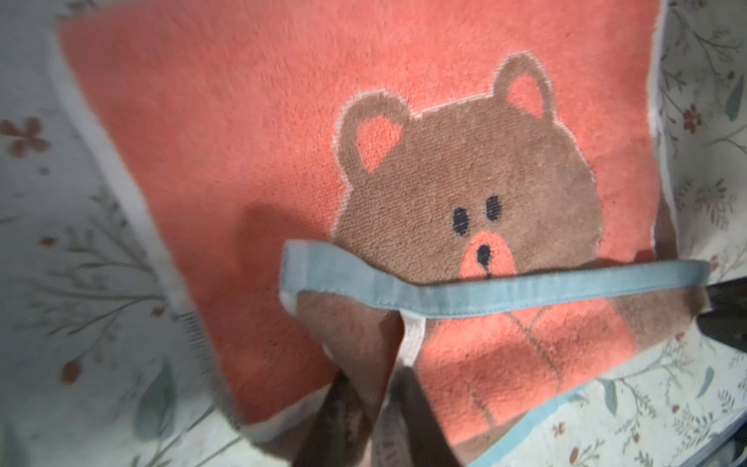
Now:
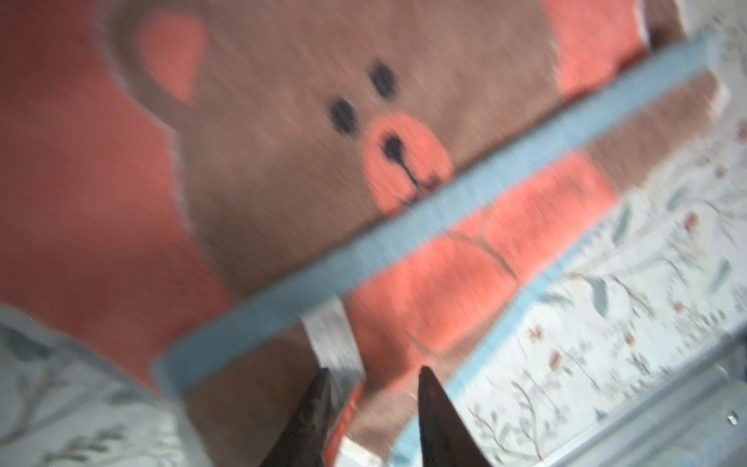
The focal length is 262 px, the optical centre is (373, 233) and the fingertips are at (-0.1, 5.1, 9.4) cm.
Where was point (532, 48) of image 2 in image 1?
[588, 227]
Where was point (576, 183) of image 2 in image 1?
[606, 323]
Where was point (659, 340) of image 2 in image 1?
[661, 440]
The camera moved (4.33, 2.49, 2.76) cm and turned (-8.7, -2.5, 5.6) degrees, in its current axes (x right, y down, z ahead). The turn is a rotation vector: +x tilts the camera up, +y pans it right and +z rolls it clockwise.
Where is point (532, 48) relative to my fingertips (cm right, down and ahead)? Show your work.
Match in image 1: (588, 227)
Lens distortion: small, but non-square pixels can throw off triangulation
Depth by eye ~ 9.1 cm
Right of the camera ~ 5.5 cm
Down from the camera ~ -6.0 cm
From the fingertips = (right, down, depth) - fingertips = (5.5, -6.0, 9.1) - (-0.1, 5.1, 9.4) = (5.6, -11.1, -0.3) cm
Would the fingertips close on that exact spot? no
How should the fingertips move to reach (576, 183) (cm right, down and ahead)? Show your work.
Match in image 1: (606, 323)
Lens distortion: small, but non-square pixels can throw off triangulation
Depth by eye ~ 10.1 cm
Right of the camera = (x - centre x) * depth / focal length = (576 - 373) * 10.1 / 262 = 7.8 cm
Down from the camera = (y - centre y) * depth / focal length = (183 - 233) * 10.1 / 262 = -1.9 cm
From the fingertips = (right, down, depth) - fingertips = (7.8, -1.9, 10.1) - (-0.1, 5.1, 9.4) = (7.9, -7.0, 0.7) cm
Would the fingertips close on that exact spot? no
